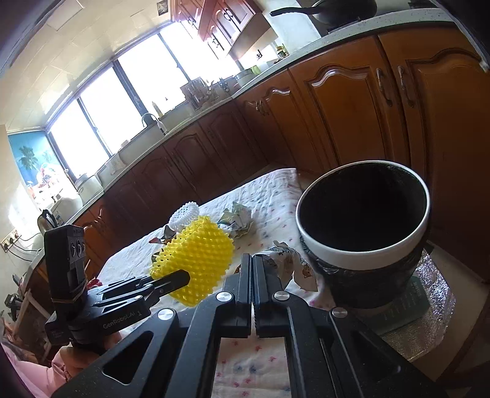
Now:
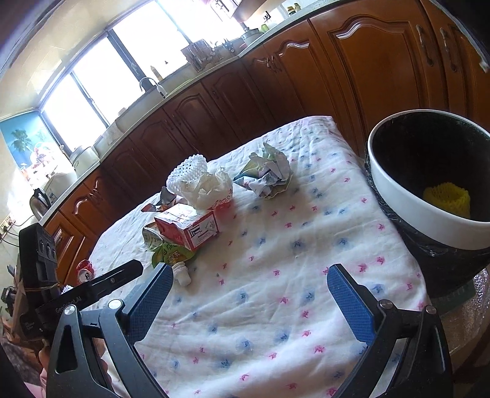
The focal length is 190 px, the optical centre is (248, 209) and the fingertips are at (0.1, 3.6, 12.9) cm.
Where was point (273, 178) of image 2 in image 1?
[237, 226]
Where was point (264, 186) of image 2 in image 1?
[231, 231]
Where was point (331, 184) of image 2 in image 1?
[274, 229]
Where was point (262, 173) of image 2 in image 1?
[231, 222]
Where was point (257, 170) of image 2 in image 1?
[228, 220]
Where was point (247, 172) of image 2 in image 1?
[223, 220]
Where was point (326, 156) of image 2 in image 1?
[277, 207]
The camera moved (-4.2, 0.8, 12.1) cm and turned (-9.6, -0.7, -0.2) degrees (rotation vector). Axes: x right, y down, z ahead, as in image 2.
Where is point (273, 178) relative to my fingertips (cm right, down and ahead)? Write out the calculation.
Same point in image 1: (237, 226)
Lens distortion: small
With the camera's turn undone = (237, 226) rotated by (9.6, 0.7, 0.2) degrees = (239, 194)
Shift in x = 239 - 273 = -34 px
Pixels from centre = 239 - 248 = -9 px
Depth = (focal length * move right - pixels from centre * move ahead) / shift = (190 * (-4.2) - (-9) * 12.1) / (-34) = (-798 - (-108.9)) / (-34) = -689.1 / (-34) = 20.3 cm
Right of the camera = (x - centre x) * depth / focal length = (273 - 248) * 20.3 / 190 = 2.7 cm
Down from the camera = (y - centre y) * depth / focal length = (178 - 209) * 20.3 / 190 = -3.3 cm
From the fingertips = (right, down, depth) - fingertips = (2.7, -3.3, 20.3) - (0.1, 3.6, 12.9) = (2.6, -6.9, 7.4) cm
Between the fingers? no
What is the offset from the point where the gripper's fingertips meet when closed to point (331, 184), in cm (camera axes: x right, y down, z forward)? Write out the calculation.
Same point in image 1: (274, 229)
Lens distortion: too large to triangulate
Depth ~ 19.0 cm
Right of the camera ~ 8.9 cm
Down from the camera ~ -2.7 cm
From the fingertips = (right, down, depth) - fingertips = (8.9, -2.7, 19.0) - (0.1, 3.6, 12.9) = (8.8, -6.3, 6.1) cm
Between the fingers? no
